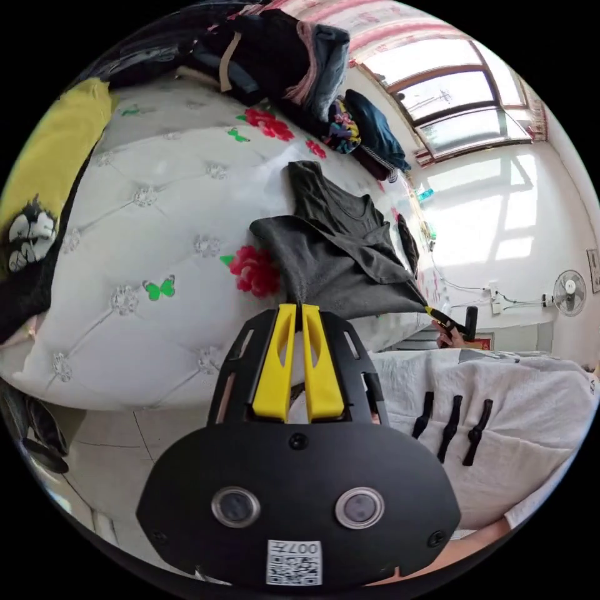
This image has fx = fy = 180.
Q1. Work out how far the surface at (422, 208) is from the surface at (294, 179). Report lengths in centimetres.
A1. roughly 223 centimetres

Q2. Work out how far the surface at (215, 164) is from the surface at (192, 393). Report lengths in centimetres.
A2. roughly 35 centimetres

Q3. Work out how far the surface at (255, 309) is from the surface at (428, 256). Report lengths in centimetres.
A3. roughly 178 centimetres

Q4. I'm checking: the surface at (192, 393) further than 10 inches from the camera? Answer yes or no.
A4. No.

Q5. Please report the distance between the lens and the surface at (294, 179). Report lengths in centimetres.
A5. Around 31 centimetres.

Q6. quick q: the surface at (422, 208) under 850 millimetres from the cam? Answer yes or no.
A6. No.

